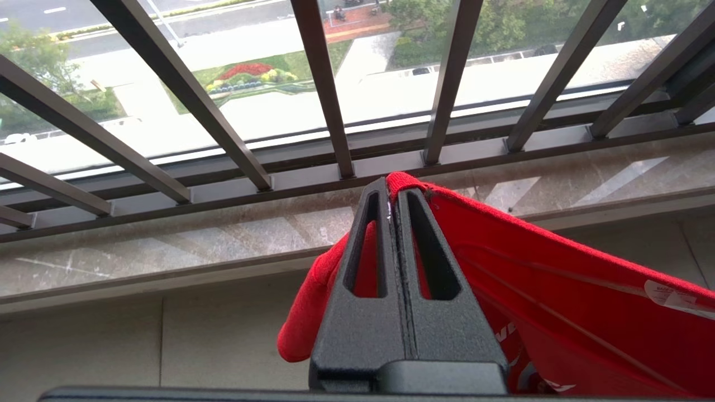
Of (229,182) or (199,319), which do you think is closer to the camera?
(229,182)

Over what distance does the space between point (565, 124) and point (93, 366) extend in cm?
107.6

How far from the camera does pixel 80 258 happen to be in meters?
0.66

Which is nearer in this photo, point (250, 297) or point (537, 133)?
point (537, 133)

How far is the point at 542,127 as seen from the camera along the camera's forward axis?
21.98 inches

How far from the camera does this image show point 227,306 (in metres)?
0.83

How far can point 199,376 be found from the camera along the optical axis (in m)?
0.80

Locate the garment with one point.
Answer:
(558, 290)

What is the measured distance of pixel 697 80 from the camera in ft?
1.64

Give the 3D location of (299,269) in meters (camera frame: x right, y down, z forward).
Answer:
(-0.133, 0.149, 0.836)

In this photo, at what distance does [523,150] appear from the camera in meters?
0.55

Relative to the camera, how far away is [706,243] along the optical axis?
808 mm

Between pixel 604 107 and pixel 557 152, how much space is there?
8.7cm

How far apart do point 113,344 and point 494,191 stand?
34.94 inches

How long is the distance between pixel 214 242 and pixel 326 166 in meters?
0.23

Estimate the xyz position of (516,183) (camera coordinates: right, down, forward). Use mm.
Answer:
(259, -35, 587)

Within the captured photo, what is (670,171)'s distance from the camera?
1.880 ft
